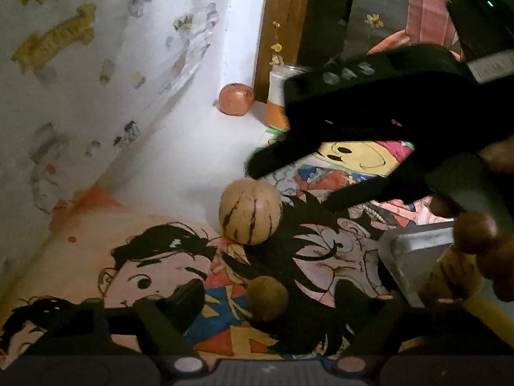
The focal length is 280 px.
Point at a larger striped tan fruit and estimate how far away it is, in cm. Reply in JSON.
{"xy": [251, 204], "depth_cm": 20.7}
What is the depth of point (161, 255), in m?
0.20
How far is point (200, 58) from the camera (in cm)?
33.0
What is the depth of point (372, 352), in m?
0.06
